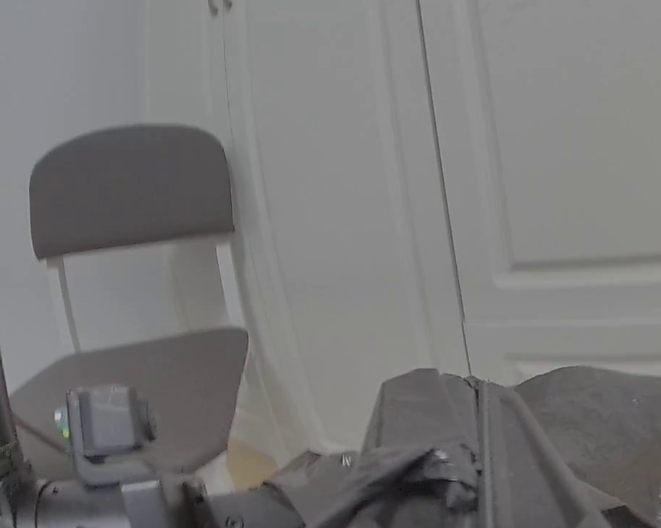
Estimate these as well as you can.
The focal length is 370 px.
1. which is deeper the surface at (567, 144) or the surface at (192, 395)
the surface at (192, 395)
2. Give an estimate of the distance between the surface at (567, 144) and the surface at (368, 46). Roughly is fine.
0.29 meters
3. How much distance separates the camera from the surface at (230, 90)? Roughly is fine.
0.65 meters
4. Of the two, the surface at (411, 259) and the surface at (242, 211), which is closest to the camera?
the surface at (411, 259)
5. Can you measure the surface at (411, 259) to the surface at (555, 48)? Roughly is fine.
0.32 meters
6. How far away from the viewer does the surface at (555, 48) sit? Roughly is fine.
0.30 meters
7. Find the depth of the surface at (368, 46). Roughly is fine.
0.45 meters
